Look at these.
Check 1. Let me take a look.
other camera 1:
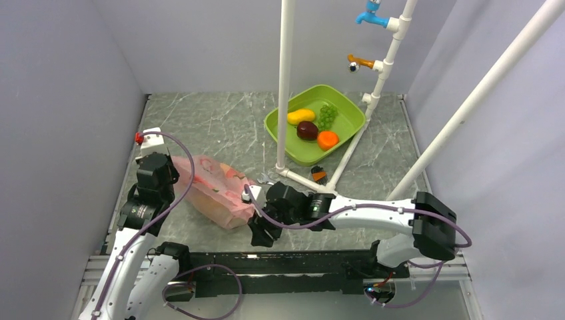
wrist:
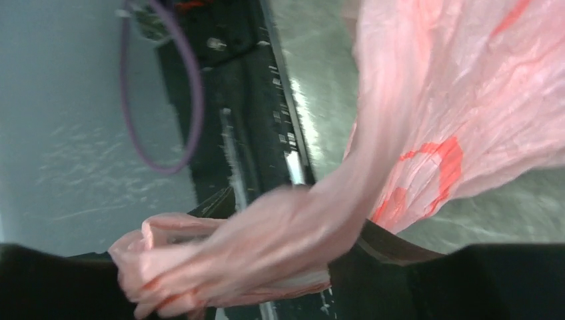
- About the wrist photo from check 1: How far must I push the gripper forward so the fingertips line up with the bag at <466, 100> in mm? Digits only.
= 71
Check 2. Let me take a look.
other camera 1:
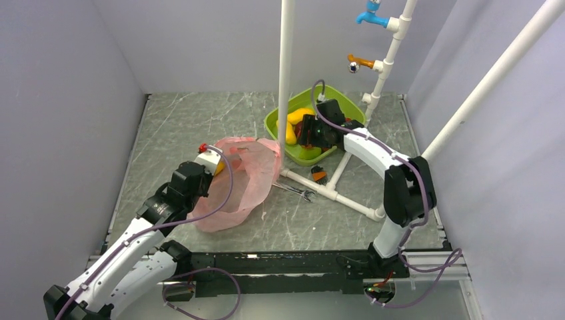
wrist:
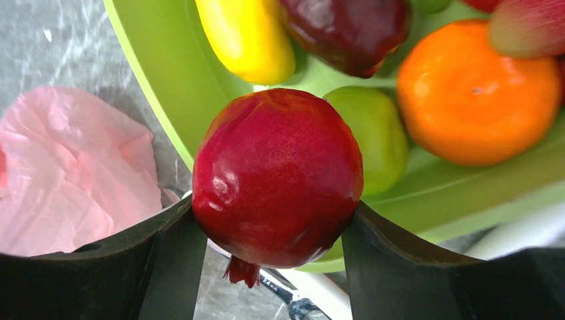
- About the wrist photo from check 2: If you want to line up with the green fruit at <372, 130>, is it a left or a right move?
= right
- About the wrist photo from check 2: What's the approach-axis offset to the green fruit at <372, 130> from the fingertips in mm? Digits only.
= 39
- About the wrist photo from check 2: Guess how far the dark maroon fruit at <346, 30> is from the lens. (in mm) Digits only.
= 163
